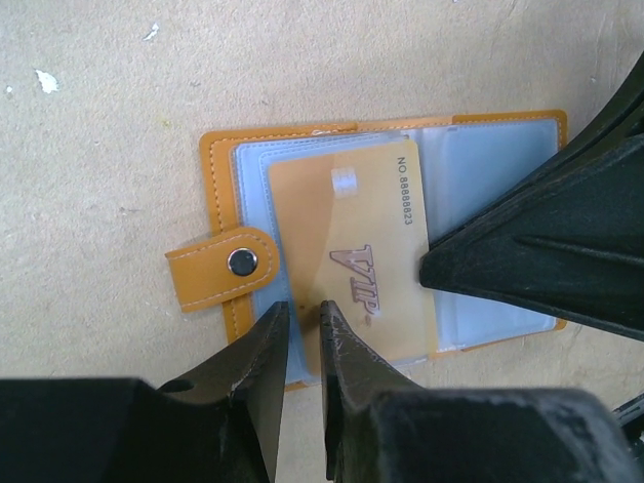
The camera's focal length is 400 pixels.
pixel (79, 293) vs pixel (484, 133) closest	pixel (79, 293)
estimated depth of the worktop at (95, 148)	5.2 in
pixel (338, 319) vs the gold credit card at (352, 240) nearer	pixel (338, 319)
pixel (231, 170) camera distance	5.6 in
